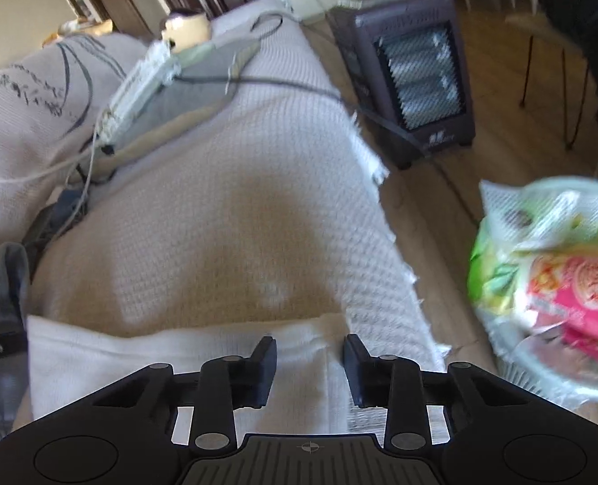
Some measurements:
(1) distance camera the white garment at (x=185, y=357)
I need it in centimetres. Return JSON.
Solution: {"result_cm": 17.0}
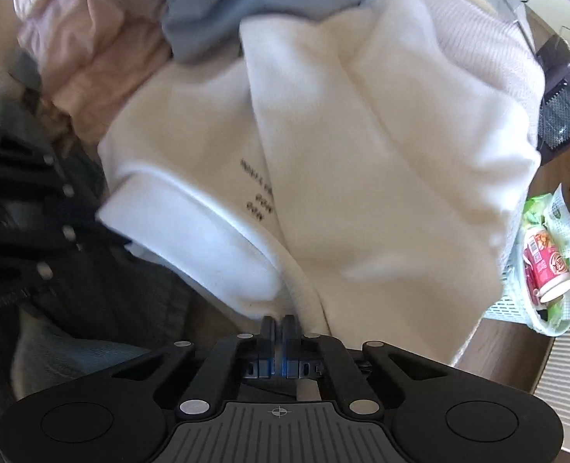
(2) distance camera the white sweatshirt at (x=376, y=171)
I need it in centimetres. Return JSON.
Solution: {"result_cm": 18.4}
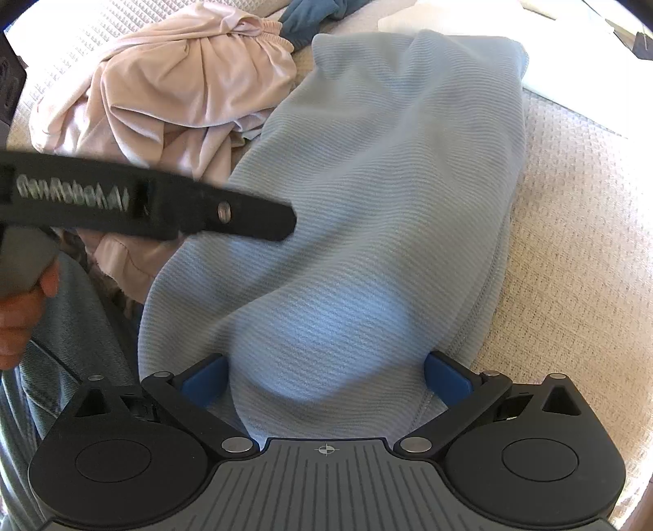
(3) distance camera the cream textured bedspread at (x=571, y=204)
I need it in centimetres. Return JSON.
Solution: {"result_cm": 15.5}
